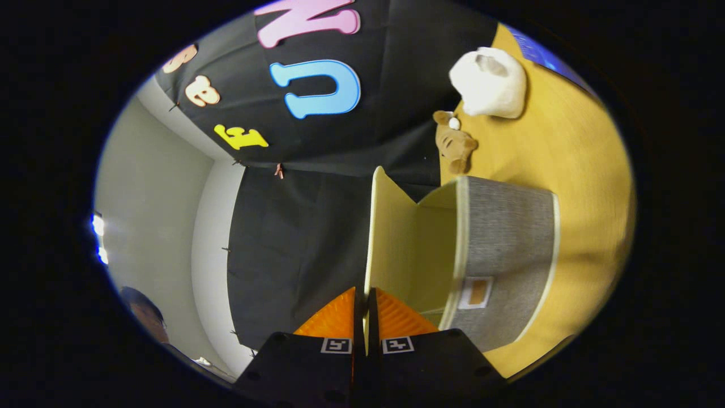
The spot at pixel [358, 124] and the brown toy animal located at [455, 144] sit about 46.4cm from each other.
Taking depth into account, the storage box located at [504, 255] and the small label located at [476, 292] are 4.9cm apart.
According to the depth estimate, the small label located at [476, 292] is 13.7cm from the camera.
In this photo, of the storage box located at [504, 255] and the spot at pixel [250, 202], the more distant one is the spot at pixel [250, 202].
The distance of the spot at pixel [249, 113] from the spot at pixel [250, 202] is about 78.4cm.
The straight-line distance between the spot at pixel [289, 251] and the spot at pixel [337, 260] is 31.6cm.
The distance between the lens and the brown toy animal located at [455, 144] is 42.1cm.
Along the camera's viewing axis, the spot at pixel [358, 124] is 72.2cm out.
